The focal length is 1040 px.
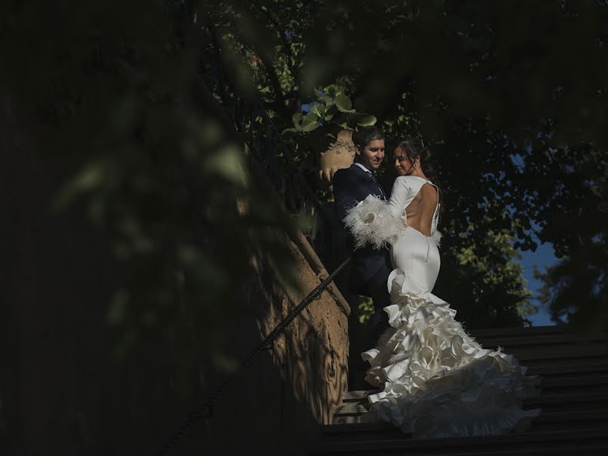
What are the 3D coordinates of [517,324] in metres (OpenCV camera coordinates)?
(3.19, 1.45, 15.57)

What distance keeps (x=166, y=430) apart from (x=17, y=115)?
1682mm

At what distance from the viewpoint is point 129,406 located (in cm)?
407

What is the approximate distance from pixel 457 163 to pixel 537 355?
243 inches

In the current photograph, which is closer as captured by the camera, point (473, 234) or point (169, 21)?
point (169, 21)

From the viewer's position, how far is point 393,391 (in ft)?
24.6

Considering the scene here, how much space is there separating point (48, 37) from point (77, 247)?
4.98ft

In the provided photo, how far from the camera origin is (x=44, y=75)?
240 cm

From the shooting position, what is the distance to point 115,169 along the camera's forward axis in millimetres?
2201

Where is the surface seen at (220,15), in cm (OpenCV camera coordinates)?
(-35, -90, 439)

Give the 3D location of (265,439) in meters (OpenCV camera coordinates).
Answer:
(-0.22, 1.23, 6.02)

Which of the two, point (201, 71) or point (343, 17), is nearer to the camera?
point (343, 17)

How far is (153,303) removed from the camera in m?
2.21

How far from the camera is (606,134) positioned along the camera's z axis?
3245 mm

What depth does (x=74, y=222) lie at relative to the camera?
375 centimetres

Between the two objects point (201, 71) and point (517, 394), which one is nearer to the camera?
point (201, 71)

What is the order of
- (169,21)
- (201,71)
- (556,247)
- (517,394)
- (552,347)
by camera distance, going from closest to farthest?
1. (169,21)
2. (201,71)
3. (517,394)
4. (552,347)
5. (556,247)

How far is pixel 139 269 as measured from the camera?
222 cm

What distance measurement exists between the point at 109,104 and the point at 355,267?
6526 millimetres

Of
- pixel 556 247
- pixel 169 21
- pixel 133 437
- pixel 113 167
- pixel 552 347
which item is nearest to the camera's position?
pixel 113 167

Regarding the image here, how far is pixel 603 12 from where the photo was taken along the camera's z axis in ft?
11.1

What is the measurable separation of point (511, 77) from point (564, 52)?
204mm

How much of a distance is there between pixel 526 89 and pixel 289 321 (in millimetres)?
3412
